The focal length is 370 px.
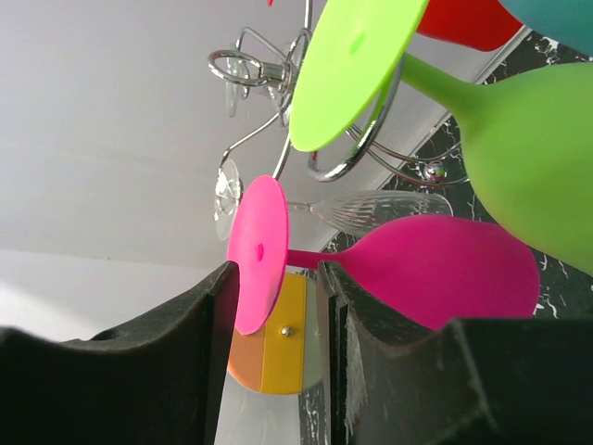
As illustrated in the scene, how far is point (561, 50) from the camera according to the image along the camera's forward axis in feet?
1.30

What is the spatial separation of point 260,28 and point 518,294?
43.1 cm

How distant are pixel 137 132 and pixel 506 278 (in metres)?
0.59

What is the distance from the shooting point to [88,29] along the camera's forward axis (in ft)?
1.51

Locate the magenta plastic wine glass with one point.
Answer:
(435, 269)

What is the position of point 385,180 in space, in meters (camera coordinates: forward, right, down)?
(0.692, 0.168, -0.087)

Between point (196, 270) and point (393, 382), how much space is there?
1034 mm

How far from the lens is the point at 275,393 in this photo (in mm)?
668

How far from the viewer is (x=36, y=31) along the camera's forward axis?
459 millimetres

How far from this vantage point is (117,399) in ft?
0.16

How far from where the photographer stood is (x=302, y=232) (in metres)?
0.90

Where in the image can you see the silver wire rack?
(352, 158)

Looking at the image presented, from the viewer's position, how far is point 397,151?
2.143 feet

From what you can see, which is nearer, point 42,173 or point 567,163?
point 567,163

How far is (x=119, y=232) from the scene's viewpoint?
0.86m

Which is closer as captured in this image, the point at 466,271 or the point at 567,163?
the point at 567,163

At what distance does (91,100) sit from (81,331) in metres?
0.58

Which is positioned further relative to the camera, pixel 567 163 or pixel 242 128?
pixel 242 128

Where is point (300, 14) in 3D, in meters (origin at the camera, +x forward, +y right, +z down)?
(0.454, 0.004, -0.266)
